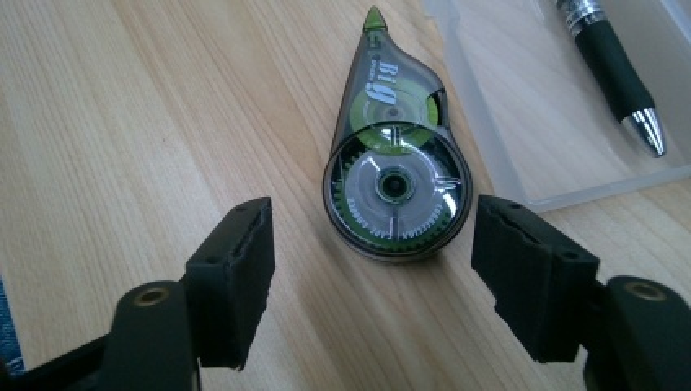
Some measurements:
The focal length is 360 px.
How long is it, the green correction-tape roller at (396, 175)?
My estimate is 2.8in.

